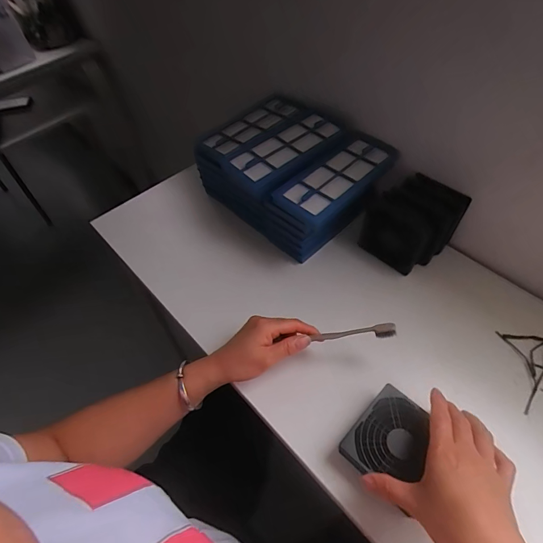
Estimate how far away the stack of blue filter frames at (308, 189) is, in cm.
60.7
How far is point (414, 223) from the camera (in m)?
0.519
